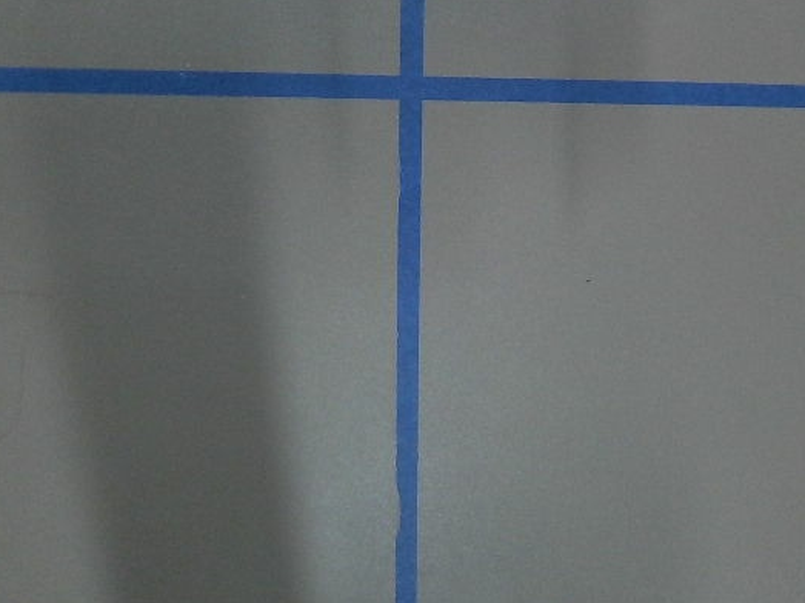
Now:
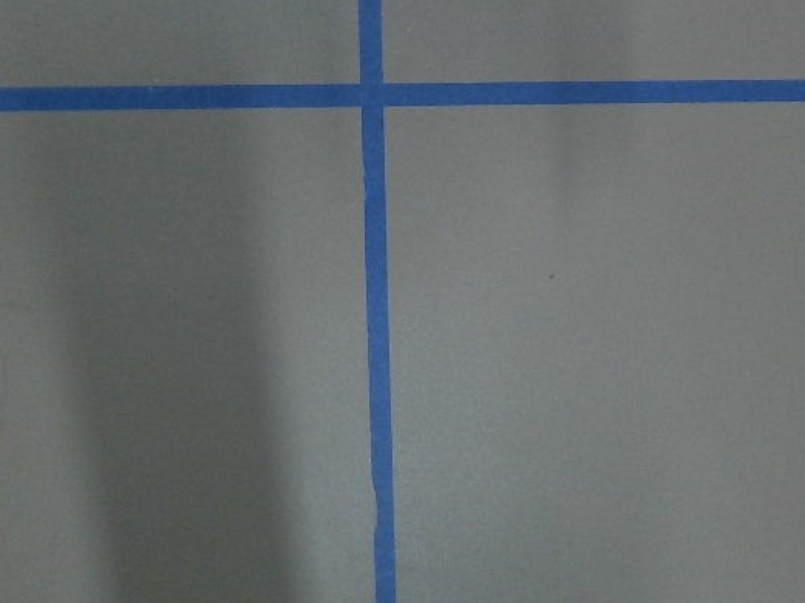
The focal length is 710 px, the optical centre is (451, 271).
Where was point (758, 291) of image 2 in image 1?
[794, 300]
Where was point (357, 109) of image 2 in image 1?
[396, 102]
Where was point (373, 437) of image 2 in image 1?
[398, 439]
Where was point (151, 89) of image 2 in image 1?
[180, 74]
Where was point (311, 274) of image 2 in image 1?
[341, 271]
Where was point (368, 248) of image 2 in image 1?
[400, 246]
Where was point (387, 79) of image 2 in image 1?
[426, 72]
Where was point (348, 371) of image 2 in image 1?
[376, 371]
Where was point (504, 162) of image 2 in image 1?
[543, 161]
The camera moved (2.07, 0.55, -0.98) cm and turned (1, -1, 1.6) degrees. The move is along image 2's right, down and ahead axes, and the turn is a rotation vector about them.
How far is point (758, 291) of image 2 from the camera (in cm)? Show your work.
Match in image 1: (794, 300)
Lens distortion: small
With the camera's turn undone = (794, 300) rotated by (-1, 1, -1.6) degrees = (811, 303)
Parallax in x = 811 − 758 = 53 px
Pixels from centre = 811 − 451 = 360 px
Depth = (focal length × move right − pixels from centre × move ahead) ÷ parallax = (710 × 2.07 − 360 × (-0.98)) ÷ 53 = (1469.7 − (-352.8)) ÷ 53 = 1822.5 ÷ 53 = 34.4 cm
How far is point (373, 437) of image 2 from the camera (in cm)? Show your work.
Match in image 1: (398, 439)
Lens distortion: small
With the camera's turn undone = (398, 439) rotated by (-1, 1, -1.6) degrees = (415, 453)
Parallax in x = 415 − 373 = 42 px
Pixels from centre = 415 − 451 = -36 px
Depth = (focal length × move right − pixels from centre × move ahead) ÷ parallax = (710 × 2.07 − (-36) × (-0.98)) ÷ 42 = (1469.7 − 35.28) ÷ 42 = 1434.42 ÷ 42 = 34.2 cm
